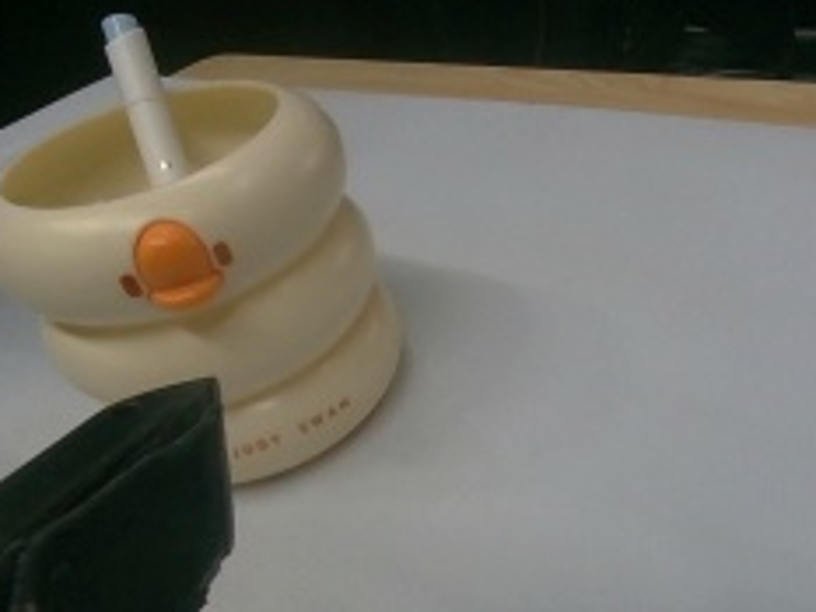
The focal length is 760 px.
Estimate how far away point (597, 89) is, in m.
0.489
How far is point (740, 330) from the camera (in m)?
0.261
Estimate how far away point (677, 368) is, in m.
0.252
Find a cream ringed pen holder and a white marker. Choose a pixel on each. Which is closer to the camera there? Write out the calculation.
Cream ringed pen holder: pixel (194, 278), depth ≈ 18.5 cm
White marker: pixel (127, 47), depth ≈ 22.7 cm
Comparison: 18.5 < 22.7
Answer: cream ringed pen holder
